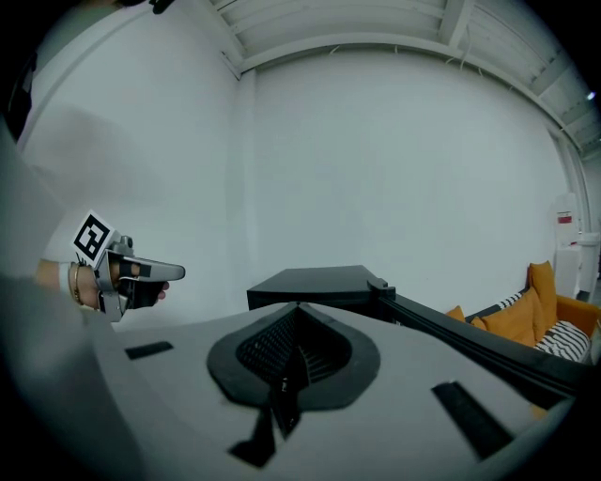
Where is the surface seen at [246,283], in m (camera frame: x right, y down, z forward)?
(-0.285, 0.253, 0.704)

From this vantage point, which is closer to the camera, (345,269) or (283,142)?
(345,269)

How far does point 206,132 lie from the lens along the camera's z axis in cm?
59.9

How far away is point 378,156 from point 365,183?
172mm

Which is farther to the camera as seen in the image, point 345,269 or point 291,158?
point 291,158

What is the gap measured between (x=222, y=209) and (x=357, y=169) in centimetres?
76.3

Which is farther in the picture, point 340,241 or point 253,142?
point 253,142

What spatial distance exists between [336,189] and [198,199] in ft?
2.228

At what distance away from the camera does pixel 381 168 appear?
23.91 inches

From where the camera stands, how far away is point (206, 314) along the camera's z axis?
0.559 metres

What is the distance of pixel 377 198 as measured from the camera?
61.4 cm

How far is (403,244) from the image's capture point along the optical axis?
58.0cm

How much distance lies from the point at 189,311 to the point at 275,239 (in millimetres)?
535

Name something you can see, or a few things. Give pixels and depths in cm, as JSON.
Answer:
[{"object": "fridge", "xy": [319, 280], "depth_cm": 45.2}]

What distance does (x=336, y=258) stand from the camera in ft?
2.155

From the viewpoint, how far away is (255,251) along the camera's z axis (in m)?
0.749

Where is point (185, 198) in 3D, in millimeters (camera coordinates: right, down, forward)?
(-514, -165, 523)

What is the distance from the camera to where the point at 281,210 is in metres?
0.727
